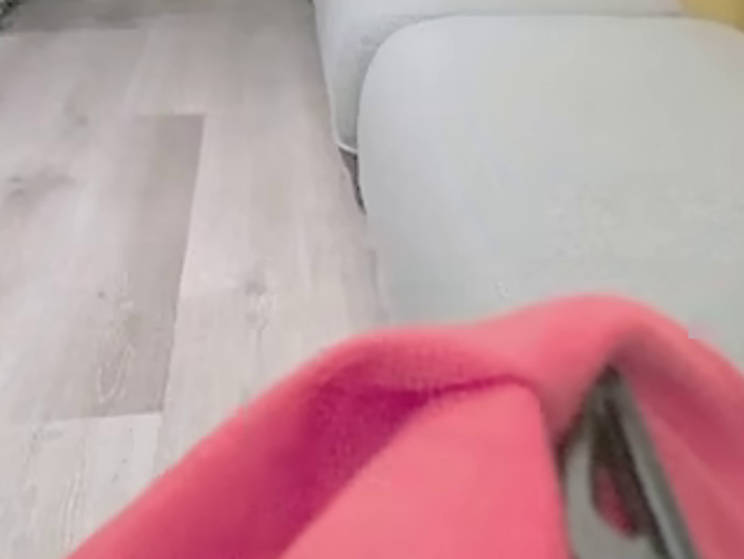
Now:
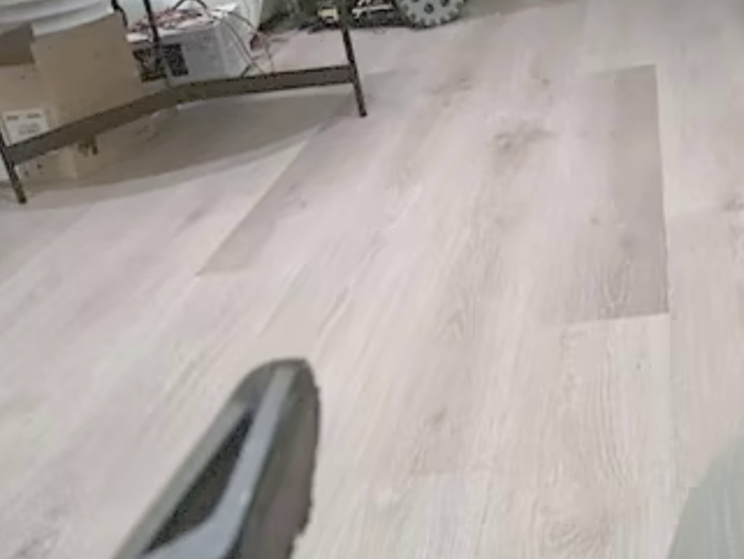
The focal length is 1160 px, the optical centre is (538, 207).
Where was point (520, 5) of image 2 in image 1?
[70, 25]
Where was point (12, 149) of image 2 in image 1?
out of view
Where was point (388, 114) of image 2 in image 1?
out of view
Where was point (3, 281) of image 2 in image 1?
out of view
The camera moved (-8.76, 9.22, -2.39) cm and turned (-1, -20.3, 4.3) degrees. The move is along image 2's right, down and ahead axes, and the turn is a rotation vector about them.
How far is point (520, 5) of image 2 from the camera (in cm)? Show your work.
In image 1: (70, 25)
Lens distortion: small
With the camera's turn undone = (70, 25) rotated by (1, 20.3, -4.3) degrees = (491, 37)
Disparity in y = 37 − 5 = 32 px
Pixels from centre = 37 − 207 = -170 px
Depth = (focal length × move down − pixels from centre × move ahead) ÷ disparity = (1160 × 9.22 − (-170) × (-2.39)) ÷ 32 = (10695.2 − 406.3) ÷ 32 = 10288.9 ÷ 32 = 321.5 cm
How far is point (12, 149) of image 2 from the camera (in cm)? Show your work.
In image 1: out of view, so can't triangulate
Depth by eye ≈ 225.3 cm
